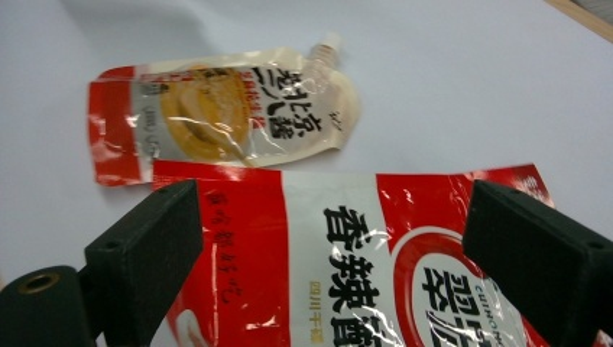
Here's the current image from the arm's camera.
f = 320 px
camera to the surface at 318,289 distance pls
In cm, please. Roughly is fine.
15
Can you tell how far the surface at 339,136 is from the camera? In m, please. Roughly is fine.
0.19
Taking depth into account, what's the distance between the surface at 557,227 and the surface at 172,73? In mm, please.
202
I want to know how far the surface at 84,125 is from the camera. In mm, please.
184
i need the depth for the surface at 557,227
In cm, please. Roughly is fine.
7
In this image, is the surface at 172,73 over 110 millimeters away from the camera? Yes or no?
yes
